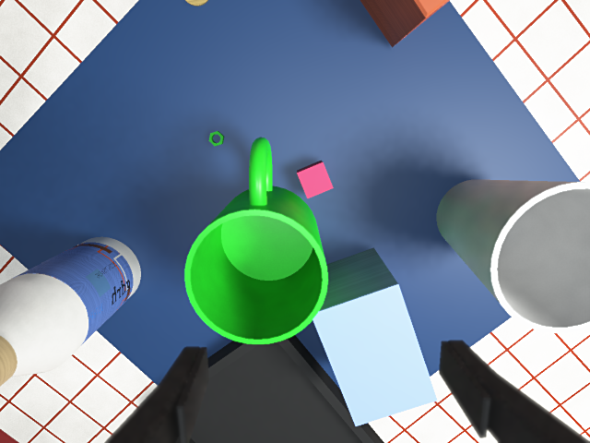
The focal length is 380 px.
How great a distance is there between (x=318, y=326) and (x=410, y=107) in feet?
0.552

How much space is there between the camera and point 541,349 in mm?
320

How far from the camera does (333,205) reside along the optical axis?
29.2cm

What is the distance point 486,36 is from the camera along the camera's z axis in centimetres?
26.5

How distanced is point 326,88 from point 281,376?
0.774 feet

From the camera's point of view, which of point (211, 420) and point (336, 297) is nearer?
point (336, 297)

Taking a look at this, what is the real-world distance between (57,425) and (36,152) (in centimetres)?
24.2

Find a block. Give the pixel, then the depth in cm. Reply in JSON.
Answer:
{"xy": [371, 340], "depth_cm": 23.6}

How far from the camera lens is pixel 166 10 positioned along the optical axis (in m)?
0.261

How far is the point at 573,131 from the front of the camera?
27.9 cm

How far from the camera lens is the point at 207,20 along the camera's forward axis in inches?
10.32

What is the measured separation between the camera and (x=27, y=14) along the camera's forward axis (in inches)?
10.30

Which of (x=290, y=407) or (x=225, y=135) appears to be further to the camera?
(x=290, y=407)

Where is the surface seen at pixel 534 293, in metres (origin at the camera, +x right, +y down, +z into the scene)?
(0.144, 0.043, 0.228)

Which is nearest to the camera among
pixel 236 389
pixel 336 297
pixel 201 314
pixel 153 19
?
pixel 201 314

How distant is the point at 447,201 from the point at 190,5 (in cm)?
22.8

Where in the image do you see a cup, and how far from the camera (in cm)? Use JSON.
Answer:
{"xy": [529, 249], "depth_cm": 26.0}

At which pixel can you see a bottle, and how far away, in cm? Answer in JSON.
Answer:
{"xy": [63, 305], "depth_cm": 21.0}

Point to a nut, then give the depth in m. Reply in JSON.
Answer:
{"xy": [211, 138], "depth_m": 0.275}

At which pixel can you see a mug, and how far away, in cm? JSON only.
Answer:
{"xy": [258, 262], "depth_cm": 29.8}

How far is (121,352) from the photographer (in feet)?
1.054

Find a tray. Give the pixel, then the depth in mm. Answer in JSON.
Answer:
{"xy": [274, 399], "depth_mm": 328}

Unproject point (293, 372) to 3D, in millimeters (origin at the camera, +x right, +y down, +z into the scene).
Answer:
(-1, 128, 322)
